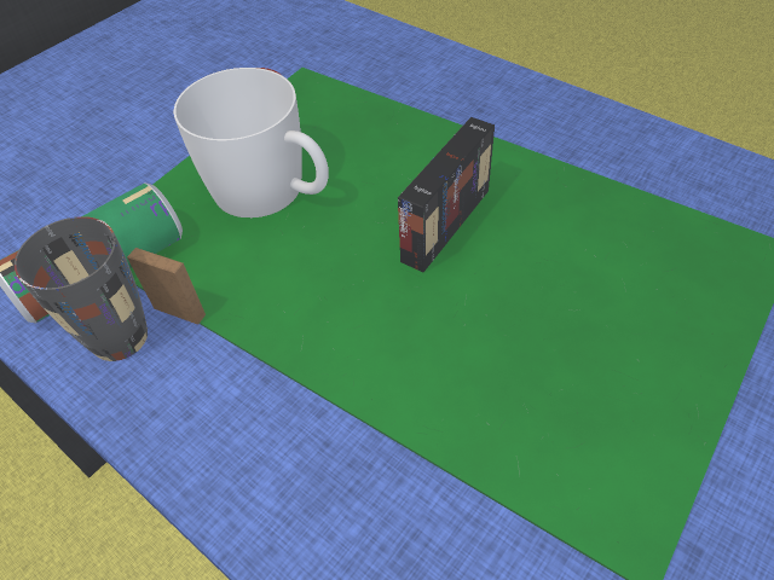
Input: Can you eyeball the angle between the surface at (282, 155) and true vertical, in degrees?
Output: 4
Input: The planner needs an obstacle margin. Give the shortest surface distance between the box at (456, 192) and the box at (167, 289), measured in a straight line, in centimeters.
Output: 16
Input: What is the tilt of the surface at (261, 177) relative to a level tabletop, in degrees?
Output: 85
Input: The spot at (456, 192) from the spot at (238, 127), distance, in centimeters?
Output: 22
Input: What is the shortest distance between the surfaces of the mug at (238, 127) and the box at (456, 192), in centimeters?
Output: 8
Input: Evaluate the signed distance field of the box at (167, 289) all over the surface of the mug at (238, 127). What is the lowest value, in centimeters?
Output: 9
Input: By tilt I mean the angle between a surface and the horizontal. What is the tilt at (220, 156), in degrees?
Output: 88
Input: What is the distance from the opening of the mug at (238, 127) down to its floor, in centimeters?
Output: 9
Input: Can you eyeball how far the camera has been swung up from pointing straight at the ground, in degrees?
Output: 39
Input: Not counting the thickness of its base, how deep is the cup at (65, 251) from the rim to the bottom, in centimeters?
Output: 9
